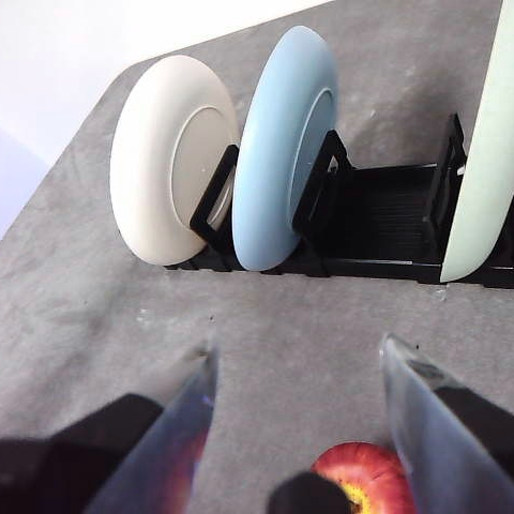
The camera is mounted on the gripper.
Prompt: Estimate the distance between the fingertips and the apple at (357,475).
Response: 17.0 centimetres

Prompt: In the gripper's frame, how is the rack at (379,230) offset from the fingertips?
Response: right by 7.1 centimetres, then down by 6.4 centimetres, then forward by 29.8 centimetres

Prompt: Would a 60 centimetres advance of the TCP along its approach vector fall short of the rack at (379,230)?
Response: no

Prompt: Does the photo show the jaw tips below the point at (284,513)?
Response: no

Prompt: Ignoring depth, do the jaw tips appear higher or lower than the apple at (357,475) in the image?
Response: higher

